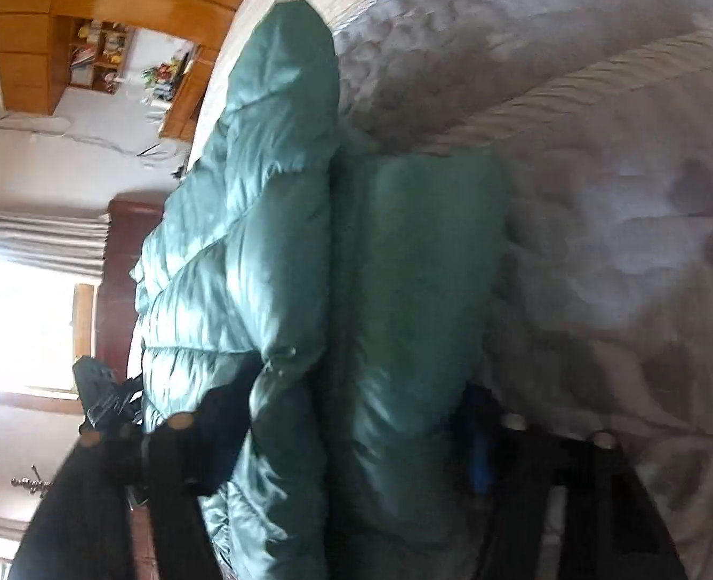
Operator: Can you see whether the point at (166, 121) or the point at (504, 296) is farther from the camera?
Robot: point at (166, 121)
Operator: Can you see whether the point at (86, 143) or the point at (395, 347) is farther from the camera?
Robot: point at (86, 143)
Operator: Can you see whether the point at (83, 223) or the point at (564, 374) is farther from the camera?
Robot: point at (83, 223)
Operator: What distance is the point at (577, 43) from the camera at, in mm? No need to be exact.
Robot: 81
